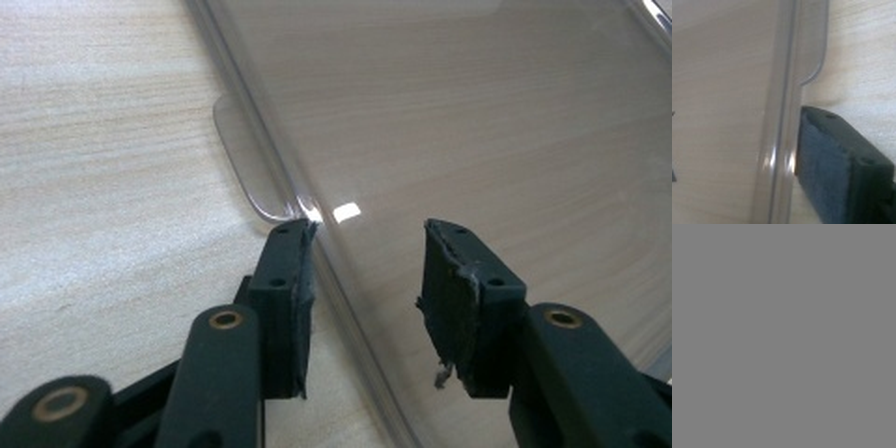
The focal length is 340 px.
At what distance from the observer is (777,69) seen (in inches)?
5.37

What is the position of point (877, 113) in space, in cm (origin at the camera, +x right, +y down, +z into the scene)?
(2.6, 0.0, 10.6)

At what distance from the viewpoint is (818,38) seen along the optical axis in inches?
4.93

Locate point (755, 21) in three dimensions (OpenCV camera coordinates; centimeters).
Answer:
(-1.4, -4.3, 16.3)

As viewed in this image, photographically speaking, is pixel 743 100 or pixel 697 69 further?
pixel 697 69

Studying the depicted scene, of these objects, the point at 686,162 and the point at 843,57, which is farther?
the point at 686,162

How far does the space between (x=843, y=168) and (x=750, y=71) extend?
84mm

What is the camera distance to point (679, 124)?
0.169 metres

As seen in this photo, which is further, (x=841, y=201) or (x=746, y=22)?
(x=746, y=22)

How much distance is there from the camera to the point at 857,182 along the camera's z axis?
72 mm

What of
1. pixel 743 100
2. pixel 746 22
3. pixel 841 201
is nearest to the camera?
pixel 841 201

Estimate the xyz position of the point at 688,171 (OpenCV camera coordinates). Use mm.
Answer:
(-44, 28, 154)

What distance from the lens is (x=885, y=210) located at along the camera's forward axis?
7.3 centimetres

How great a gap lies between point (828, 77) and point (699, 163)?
0.071 meters

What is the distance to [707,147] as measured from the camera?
15.1 centimetres

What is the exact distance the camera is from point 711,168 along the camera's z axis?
0.141m

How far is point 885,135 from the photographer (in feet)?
0.338

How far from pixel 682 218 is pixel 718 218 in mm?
28

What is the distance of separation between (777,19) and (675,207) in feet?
0.315

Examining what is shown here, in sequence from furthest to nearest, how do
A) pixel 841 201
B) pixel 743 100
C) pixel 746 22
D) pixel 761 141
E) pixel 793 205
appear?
pixel 746 22 > pixel 743 100 > pixel 761 141 > pixel 793 205 > pixel 841 201

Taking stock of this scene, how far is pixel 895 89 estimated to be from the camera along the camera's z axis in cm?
12.1

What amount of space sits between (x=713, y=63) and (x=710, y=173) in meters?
0.059

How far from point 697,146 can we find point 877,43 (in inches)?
3.41
